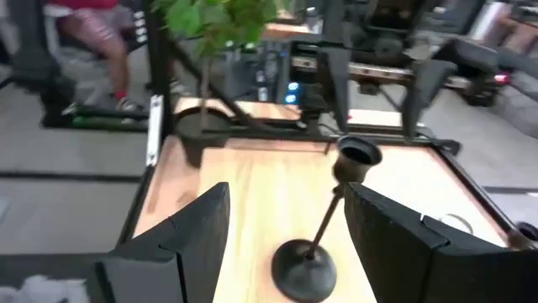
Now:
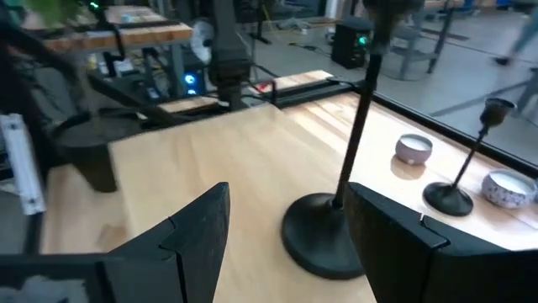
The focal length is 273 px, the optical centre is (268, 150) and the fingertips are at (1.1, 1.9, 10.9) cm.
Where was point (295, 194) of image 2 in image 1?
[298, 230]
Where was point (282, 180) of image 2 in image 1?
[296, 215]
